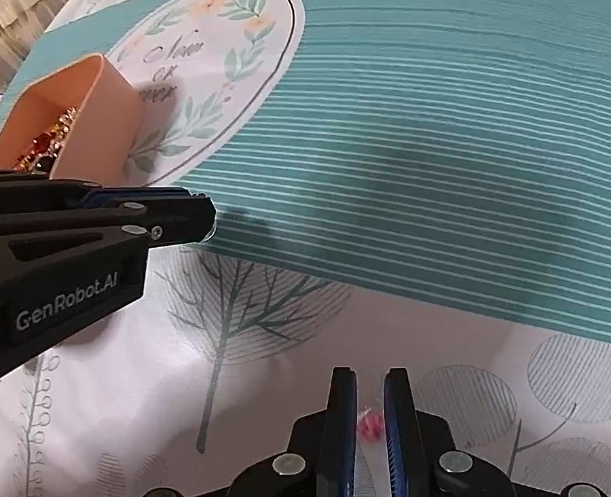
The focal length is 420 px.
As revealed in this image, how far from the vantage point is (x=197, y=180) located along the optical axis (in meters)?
0.251

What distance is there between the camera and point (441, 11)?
0.781 ft

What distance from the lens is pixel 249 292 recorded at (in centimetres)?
20.9

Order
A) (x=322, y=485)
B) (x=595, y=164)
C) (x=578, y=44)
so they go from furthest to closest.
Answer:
(x=578, y=44) → (x=595, y=164) → (x=322, y=485)

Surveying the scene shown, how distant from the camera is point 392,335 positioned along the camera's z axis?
0.177m

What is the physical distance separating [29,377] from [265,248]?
0.703 ft

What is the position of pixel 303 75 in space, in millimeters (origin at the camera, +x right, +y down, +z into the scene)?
(-4, -111, 255)

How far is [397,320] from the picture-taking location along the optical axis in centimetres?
17.8

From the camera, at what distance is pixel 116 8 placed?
42.6cm

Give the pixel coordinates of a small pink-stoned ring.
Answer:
(369, 424)

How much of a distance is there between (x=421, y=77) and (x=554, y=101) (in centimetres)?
7.8

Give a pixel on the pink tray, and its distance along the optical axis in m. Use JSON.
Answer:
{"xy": [89, 113], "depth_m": 0.244}

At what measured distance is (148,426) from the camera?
203mm

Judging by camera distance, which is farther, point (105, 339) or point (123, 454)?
point (105, 339)

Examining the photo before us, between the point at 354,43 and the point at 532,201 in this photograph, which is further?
the point at 354,43

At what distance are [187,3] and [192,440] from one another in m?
0.378

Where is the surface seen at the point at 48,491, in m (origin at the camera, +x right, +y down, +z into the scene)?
(-0.188, 0.160, 0.215)

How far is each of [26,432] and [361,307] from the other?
266mm

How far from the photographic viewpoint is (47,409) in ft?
0.776
